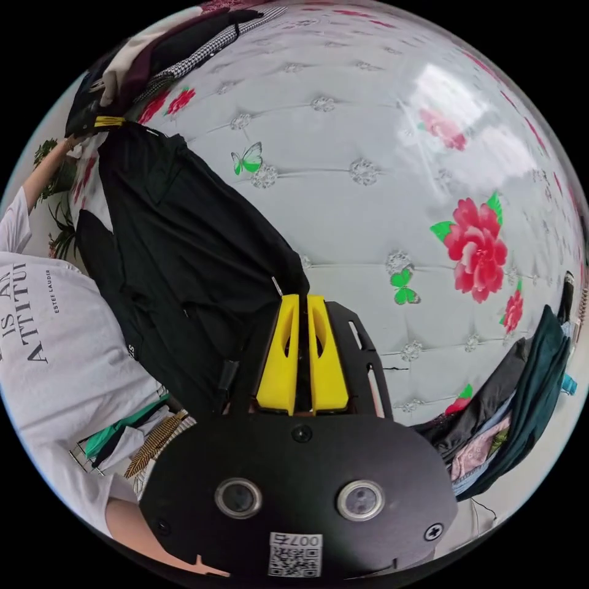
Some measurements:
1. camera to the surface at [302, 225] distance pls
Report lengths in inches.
6.4 inches
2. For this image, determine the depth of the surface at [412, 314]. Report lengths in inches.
6.5 inches
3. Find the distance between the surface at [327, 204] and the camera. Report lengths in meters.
0.154 meters
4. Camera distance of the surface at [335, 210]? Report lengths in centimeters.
15.4 centimeters
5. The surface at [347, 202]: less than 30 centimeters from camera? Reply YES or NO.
YES
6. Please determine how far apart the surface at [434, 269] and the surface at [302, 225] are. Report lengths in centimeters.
15.1 centimeters
